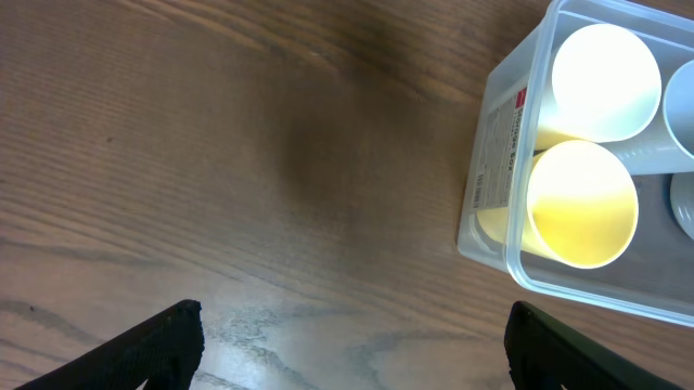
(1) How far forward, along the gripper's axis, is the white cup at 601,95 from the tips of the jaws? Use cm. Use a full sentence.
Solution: Only counting the approach direction, the white cup at 601,95 is forward of the fingertip plane by 15.7 centimeters.
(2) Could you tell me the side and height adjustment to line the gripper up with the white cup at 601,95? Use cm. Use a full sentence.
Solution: Pointing the fingers straight at the white cup at 601,95 calls for a shift of 16.0 centimeters to the right and 3.1 centimeters up.
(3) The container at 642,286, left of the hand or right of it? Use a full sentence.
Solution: For alignment with the container, the direction of travel is right.
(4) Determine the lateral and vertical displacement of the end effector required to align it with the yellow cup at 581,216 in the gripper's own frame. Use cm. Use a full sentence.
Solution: To line the gripper up with the yellow cup at 581,216 in its own frame, it should move 16.0 centimeters to the right and 4.6 centimeters down.
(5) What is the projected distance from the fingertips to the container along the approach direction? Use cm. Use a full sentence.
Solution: In the pointing direction, the distance still to close between the jaws and the container is 17.3 centimeters.
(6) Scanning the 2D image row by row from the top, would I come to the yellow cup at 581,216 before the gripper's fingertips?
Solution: Yes.
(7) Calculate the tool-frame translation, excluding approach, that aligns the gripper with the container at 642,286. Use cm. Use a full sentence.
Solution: To center the container at 642,286 on the tool axis, the gripper moves 26.0 centimeters to the right and 13.7 centimeters down.
